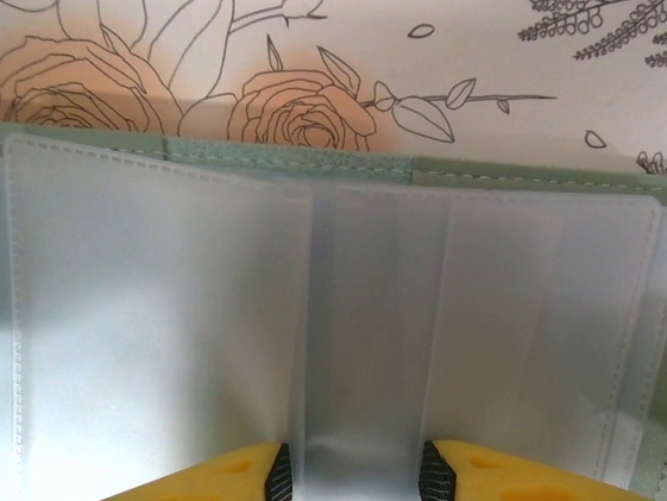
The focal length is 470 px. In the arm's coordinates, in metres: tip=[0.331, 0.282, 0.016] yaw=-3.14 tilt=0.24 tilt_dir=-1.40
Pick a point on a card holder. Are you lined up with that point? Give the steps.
Card holder: pixel (529, 357)
Spot straight below the gripper: (360, 461)
Gap right in the image ≈ 0.032 m
Gap up in the image ≈ 0.023 m
Image right, in the arm's axes = (cos(yaw), sin(yaw)) = (cos(-3.14), sin(-3.14)) = (-1.000, -0.002)
Image up, in the arm's axes = (-sin(yaw), cos(yaw)) = (0.002, -1.000)
Move = gap right × image right + gap up × image up = 0.032 × (-1.000, -0.002) + 0.023 × (0.002, -1.000) = (-0.032, -0.023) m
Target = tip + move = (0.331, 0.282) + (-0.032, -0.023) = (0.299, 0.259) m
Length of the move = √((-0.032)² + (-0.023)²) = 0.039 m
Lined up (within 0.02 m)? 0.039 ≥ 0.02, so no
